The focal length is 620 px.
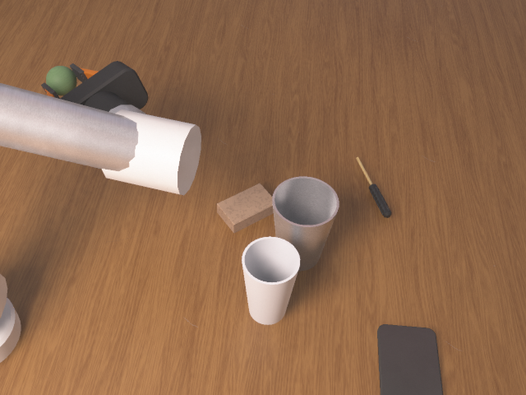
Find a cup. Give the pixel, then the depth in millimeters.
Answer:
(305, 210), 846 millimeters

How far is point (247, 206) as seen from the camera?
89.3cm

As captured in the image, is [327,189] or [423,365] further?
[327,189]

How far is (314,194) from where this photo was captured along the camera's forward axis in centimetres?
82.3

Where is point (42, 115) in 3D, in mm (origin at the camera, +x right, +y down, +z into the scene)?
(-212, -78, 590)

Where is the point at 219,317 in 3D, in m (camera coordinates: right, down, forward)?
(-0.056, 0.155, 0.795)

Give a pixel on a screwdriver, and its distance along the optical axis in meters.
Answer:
[376,194], 0.928 meters

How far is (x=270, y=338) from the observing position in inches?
30.61

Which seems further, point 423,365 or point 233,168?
point 233,168

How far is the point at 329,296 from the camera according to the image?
82.1 centimetres

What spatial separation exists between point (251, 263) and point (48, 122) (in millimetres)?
298

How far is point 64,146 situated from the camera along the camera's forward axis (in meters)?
0.60

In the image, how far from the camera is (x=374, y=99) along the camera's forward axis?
3.595ft

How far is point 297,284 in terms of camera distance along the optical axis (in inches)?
32.78

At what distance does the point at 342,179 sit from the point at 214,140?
0.723ft

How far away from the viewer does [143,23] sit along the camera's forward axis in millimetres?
1226

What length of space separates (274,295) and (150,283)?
0.19m

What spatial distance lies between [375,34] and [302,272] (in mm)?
601
